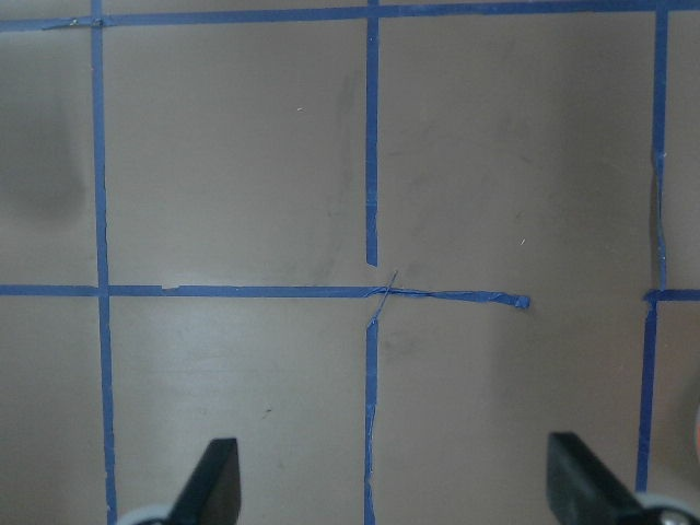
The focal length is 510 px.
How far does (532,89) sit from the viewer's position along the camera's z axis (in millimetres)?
421

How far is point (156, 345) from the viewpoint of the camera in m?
0.461

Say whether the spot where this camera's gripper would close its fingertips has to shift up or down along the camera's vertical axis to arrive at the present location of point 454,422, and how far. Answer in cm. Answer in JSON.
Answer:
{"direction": "down", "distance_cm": 8.2}

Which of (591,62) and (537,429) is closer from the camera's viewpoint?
(591,62)

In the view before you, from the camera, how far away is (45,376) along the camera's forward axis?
470mm

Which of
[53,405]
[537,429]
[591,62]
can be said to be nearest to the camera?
[591,62]

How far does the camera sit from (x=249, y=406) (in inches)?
18.08

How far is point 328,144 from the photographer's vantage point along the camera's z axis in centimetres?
43.6

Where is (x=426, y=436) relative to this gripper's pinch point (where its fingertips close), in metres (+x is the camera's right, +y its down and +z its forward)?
(0.054, 0.095, 0.290)

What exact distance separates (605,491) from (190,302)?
39.7 centimetres

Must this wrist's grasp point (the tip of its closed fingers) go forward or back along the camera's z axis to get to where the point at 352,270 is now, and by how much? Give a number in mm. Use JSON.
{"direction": "forward", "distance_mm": 283}

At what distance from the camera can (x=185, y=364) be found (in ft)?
1.510

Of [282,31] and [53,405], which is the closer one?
[282,31]

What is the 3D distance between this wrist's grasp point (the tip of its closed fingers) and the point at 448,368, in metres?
0.295

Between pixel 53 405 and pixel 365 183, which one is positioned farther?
pixel 53 405

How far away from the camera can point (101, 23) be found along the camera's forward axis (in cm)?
44.1

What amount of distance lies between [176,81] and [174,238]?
137 millimetres

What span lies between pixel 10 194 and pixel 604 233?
525 millimetres

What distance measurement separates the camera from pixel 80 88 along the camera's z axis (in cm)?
44.7

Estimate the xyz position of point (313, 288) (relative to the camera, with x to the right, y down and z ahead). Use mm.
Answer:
(-33, 21, 447)

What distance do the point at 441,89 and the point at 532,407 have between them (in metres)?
0.284

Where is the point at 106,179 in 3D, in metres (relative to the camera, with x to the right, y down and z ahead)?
(-0.218, -0.075, 0.452)

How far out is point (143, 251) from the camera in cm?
45.5

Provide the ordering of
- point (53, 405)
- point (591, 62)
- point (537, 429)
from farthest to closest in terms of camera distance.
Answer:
1. point (53, 405)
2. point (537, 429)
3. point (591, 62)

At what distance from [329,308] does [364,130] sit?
0.515ft

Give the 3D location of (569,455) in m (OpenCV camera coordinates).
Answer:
(0.056, 0.049, 0.131)

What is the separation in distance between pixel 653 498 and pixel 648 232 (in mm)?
232
